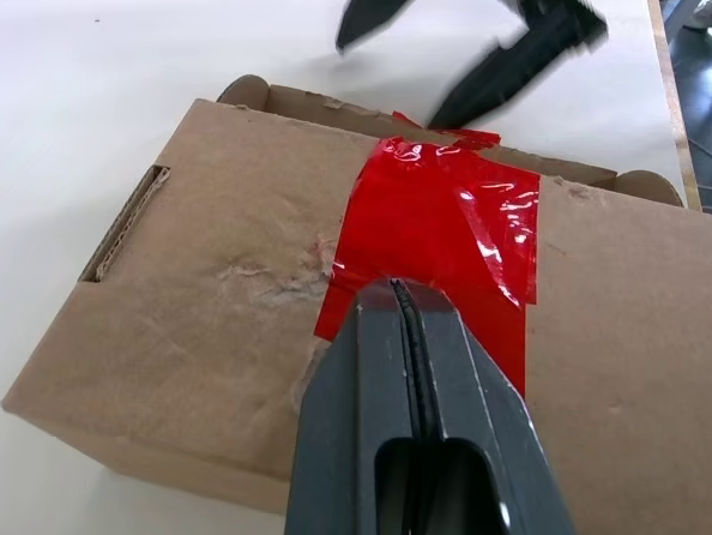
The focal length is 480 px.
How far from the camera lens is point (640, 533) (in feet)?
0.29

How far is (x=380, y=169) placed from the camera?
0.13m

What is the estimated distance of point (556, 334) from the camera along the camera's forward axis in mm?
111

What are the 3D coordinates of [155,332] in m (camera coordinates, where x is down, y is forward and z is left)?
(0.015, 0.106, 0.045)

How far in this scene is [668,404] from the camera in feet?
0.34

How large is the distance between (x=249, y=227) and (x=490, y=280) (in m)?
0.06

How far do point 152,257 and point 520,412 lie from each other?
0.09 meters

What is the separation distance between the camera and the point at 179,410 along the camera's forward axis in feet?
0.32

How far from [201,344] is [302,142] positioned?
0.07 meters

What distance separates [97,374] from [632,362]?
12.1 centimetres

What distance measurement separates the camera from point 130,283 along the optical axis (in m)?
0.11

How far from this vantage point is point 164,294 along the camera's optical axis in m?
0.11

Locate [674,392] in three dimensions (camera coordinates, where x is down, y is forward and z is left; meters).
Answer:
(0.029, 0.106, -0.073)

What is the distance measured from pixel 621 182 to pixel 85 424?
249 mm

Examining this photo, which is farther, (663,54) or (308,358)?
(663,54)

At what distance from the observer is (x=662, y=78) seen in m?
0.29

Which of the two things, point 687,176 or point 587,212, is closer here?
point 587,212

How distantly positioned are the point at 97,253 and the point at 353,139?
76 millimetres

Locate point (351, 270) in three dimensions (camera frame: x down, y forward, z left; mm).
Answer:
(1, 115, 1)

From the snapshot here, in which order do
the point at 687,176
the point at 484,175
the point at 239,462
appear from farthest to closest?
1. the point at 687,176
2. the point at 484,175
3. the point at 239,462

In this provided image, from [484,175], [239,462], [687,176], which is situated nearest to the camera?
[239,462]

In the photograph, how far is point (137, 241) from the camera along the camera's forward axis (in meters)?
0.12
